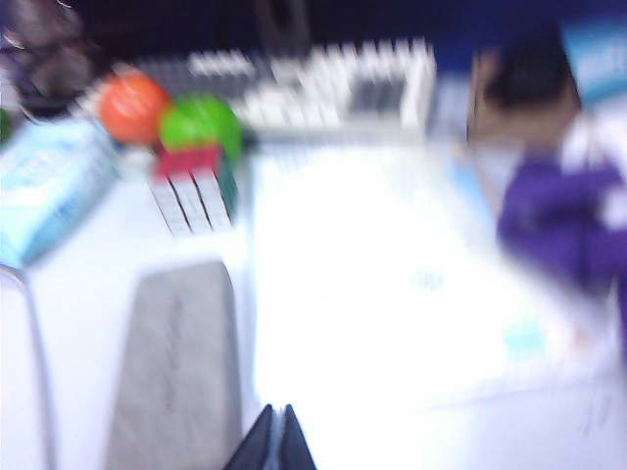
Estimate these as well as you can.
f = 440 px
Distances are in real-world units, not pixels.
**Work out how far pixel [589, 317] is from pixel [433, 48]. Spell it out.**
four hundred nine millimetres

**Please report the distance between the lens and pixel [529, 197]. Spell it out.**
two hundred ninety-five millimetres

**What depth would a depth sensor at the camera report for pixel [171, 192]? Spell it out.**
three hundred seventy-eight millimetres

